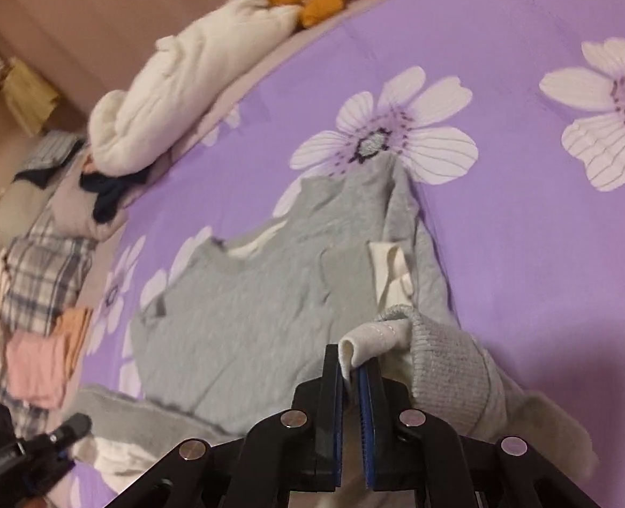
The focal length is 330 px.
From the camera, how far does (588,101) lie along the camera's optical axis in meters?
0.185

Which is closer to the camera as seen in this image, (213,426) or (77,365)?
(213,426)

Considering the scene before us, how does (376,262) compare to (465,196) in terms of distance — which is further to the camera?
(465,196)

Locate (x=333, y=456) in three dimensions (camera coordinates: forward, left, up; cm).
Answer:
(6.7, -0.4, -4.7)

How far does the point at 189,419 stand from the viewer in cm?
23.1

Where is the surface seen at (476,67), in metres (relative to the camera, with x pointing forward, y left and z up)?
(0.289, -0.173, 0.209)

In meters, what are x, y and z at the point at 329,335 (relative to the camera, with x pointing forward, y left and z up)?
(0.201, -0.010, -0.050)

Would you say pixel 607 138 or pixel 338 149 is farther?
pixel 338 149

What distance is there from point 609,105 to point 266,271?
342 mm

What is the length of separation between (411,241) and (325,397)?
14.2 centimetres

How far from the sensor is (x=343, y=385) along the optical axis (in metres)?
0.096

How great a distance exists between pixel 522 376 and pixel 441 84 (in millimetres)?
305

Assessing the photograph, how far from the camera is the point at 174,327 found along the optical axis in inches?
12.51

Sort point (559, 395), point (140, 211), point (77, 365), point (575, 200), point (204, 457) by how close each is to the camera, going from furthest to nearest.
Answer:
point (140, 211) → point (77, 365) → point (575, 200) → point (559, 395) → point (204, 457)

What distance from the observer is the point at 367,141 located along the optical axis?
1.083 feet

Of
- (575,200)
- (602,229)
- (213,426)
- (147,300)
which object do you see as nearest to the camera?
(602,229)

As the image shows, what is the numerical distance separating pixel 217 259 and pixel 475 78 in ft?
1.127

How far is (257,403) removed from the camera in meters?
0.204

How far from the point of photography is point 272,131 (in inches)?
19.02

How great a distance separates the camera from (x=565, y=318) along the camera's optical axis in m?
0.136

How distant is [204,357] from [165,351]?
0.066m

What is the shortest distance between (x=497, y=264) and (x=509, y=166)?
0.275ft

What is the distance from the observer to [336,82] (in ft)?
1.423
